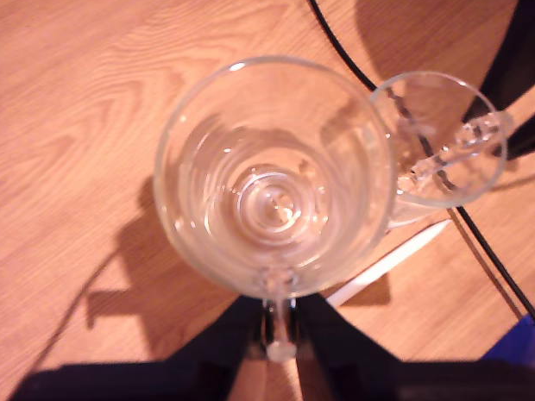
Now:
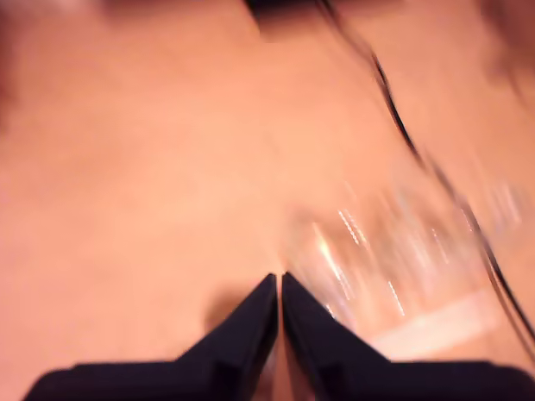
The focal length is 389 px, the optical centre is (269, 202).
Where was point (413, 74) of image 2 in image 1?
out of view
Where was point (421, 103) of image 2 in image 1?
[348, 7]
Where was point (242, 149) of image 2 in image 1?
[139, 99]
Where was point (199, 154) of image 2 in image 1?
[85, 115]
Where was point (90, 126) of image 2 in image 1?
out of view
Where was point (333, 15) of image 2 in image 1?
out of view
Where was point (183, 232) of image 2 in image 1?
[86, 221]
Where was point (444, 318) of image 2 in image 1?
[400, 262]
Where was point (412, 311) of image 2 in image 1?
[366, 261]
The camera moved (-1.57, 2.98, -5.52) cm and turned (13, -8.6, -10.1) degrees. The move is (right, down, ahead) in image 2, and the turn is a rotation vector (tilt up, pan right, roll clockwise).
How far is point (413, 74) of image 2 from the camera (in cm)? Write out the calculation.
Same point in image 1: out of view, so can't triangulate
Depth by eye ≈ 39.4 cm
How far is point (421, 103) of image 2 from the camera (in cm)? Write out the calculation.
Same point in image 1: (348, 7)
Lens distortion: small
Without the rotation = (348, 7) rotated by (-13, 8.6, 10.1) degrees = (427, 122)
Disparity in y = 122 - 103 = 19 px
Pixels from centre = 122 - 202 = -80 px
Depth = (focal length * move down - pixels from centre * move ahead) / disparity = (389 * 2.98 - (-80) * (-5.52)) / 19 = (1159.22 - 441.6) / 19 = 717.62 / 19 = 37.8 cm
